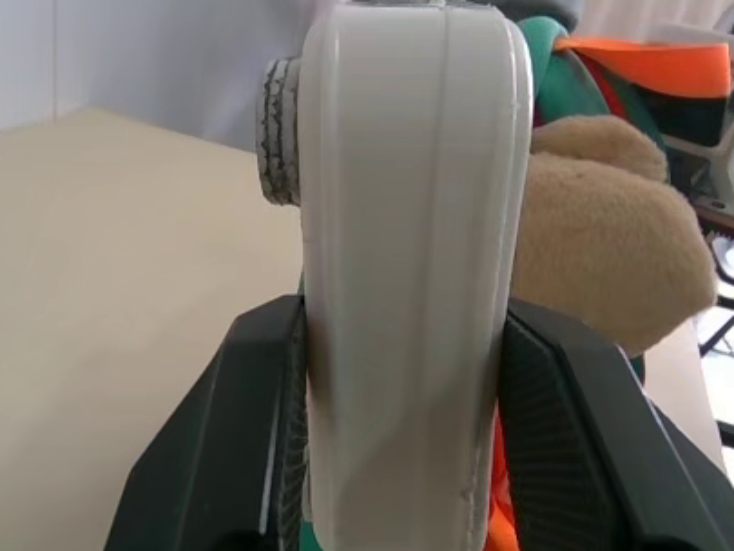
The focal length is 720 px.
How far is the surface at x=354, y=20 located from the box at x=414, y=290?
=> ~3.2 cm.
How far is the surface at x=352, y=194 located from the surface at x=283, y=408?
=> ~2.6 cm.
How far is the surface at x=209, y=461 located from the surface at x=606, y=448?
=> ~3.5 cm.
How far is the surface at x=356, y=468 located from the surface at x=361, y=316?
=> ~2.3 cm.
